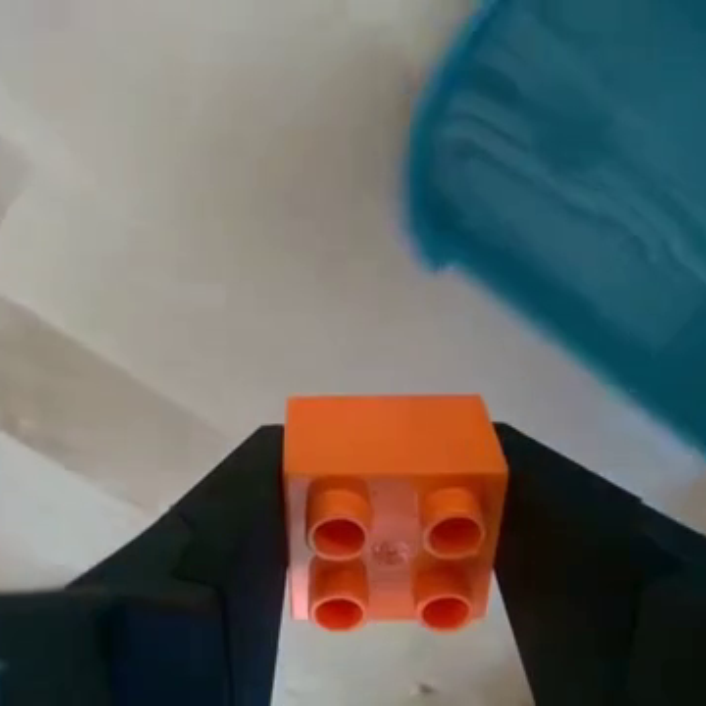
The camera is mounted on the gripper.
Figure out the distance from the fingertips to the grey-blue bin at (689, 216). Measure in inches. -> The grey-blue bin at (689, 216) is located 7.2 inches from the end effector's fingertips.
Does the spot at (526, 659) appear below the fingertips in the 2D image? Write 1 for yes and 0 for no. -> 1.
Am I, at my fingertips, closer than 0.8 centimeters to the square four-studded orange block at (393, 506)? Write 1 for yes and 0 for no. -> 0
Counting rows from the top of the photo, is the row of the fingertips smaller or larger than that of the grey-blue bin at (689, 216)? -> The row number is larger for the fingertips.
